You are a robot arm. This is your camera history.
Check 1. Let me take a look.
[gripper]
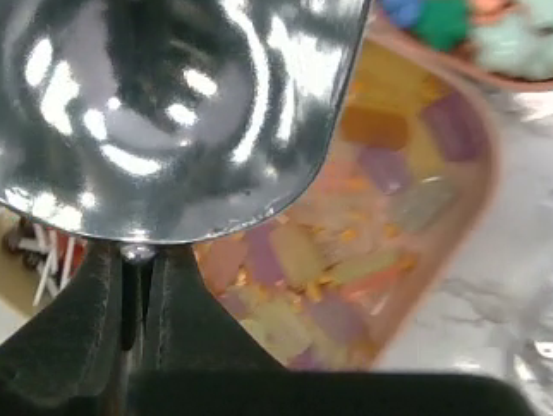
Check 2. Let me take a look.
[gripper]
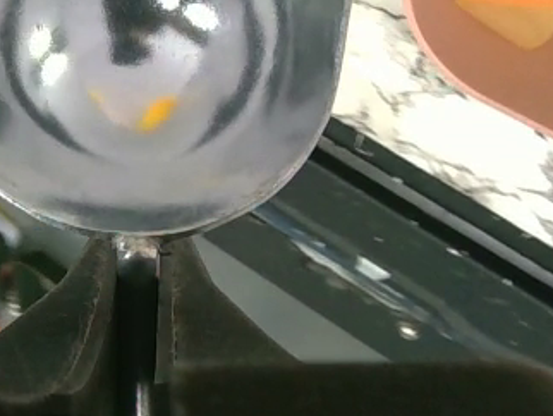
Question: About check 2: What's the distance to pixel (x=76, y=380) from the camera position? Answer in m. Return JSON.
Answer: {"value_m": 0.070}

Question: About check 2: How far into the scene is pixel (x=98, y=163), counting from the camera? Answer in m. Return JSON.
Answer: {"value_m": 0.093}

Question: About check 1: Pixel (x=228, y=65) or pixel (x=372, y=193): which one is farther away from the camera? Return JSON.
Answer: {"value": "pixel (x=372, y=193)"}

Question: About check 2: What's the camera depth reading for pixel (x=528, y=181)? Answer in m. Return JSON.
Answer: {"value_m": 0.271}

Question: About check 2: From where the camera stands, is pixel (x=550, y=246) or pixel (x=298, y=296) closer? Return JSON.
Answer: {"value": "pixel (x=550, y=246)"}

